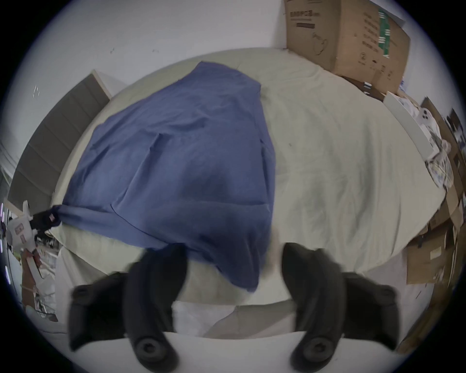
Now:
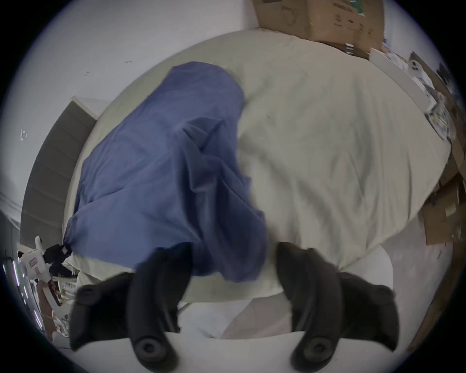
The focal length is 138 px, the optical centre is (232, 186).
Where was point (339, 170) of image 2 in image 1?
[341, 204]
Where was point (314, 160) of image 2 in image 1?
[322, 192]
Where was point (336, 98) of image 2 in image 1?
[349, 138]
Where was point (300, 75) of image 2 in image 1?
[321, 109]
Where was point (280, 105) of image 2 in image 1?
[301, 136]
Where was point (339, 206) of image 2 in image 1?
[337, 234]
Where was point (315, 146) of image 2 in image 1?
[326, 180]
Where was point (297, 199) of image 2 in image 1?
[304, 223]
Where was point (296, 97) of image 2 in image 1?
[316, 131]
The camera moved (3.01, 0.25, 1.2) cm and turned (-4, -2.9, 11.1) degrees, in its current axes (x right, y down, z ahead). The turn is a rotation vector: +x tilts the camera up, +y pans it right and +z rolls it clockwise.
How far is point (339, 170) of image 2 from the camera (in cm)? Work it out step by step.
Same point in image 1: (341, 204)
Lens distortion: too large to triangulate
Depth ~ 11.6 cm
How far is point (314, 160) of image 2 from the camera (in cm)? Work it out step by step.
Same point in image 1: (322, 192)
Lens distortion: too large to triangulate
Depth ~ 12.6 cm
